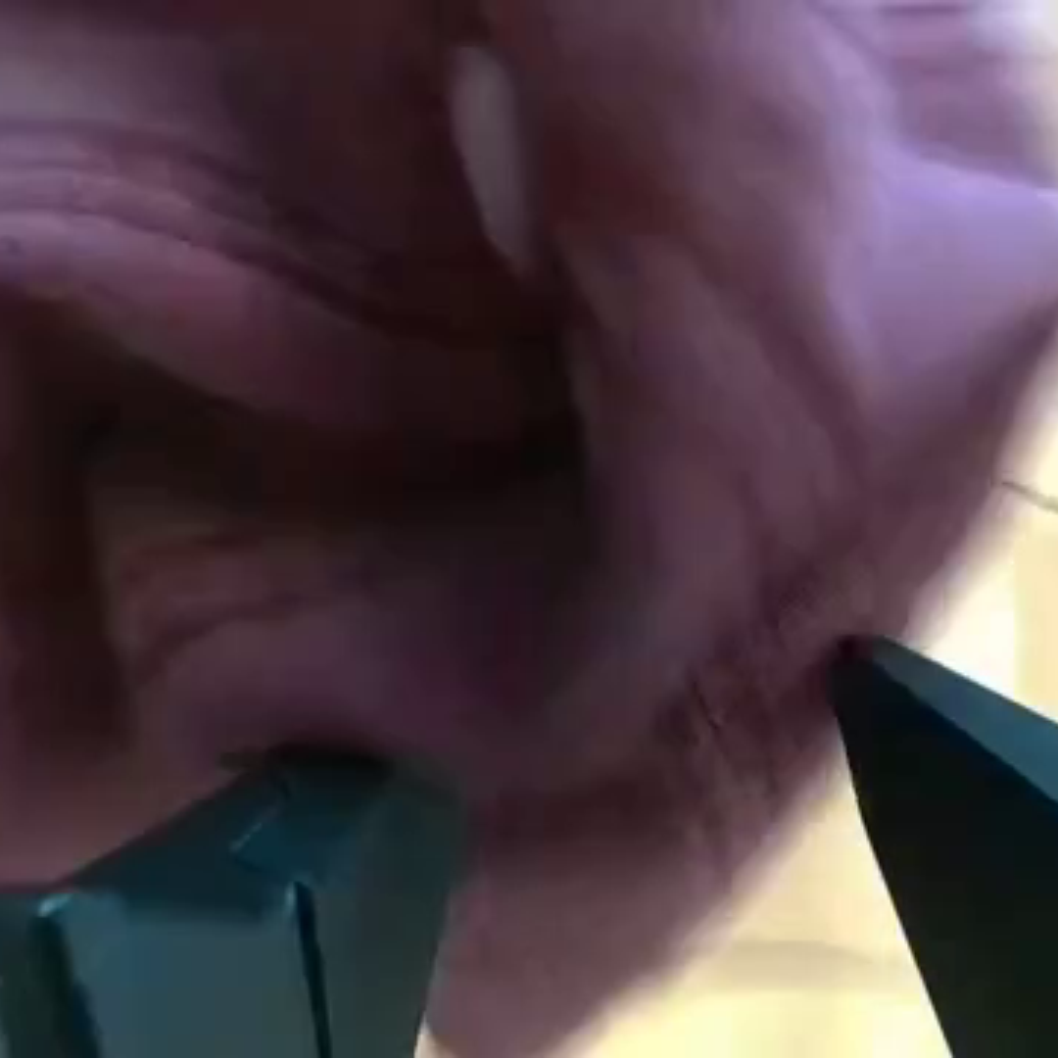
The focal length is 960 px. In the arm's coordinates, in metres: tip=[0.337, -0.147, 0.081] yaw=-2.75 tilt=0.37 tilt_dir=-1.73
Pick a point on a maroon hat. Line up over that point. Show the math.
Maroon hat: pixel (624, 589)
Where the gripper would land: (679, 693)
Error right in the picture: about -0.010 m
Error up in the picture: about 0.014 m
Picture right, in the arm's axes = (cos(yaw), sin(yaw)) = (cos(-2.75), sin(-2.75)) = (-0.924, -0.382)
Picture up, in the arm's axes = (-sin(yaw), cos(yaw)) = (0.382, -0.924)
Move = error right * picture right + error up * picture up = -0.010 * (-0.924, -0.382) + 0.014 * (0.382, -0.924) = (0.015, -0.009) m
Goal = tip + move = (0.337, -0.147) + (0.015, -0.009) = (0.352, -0.156) m
Length of the move = sqrt(0.015^2 + (-0.009)^2) = 0.017 m
Lined up to begin with (within 0.02 m)? 0.017 < 0.02, so yes
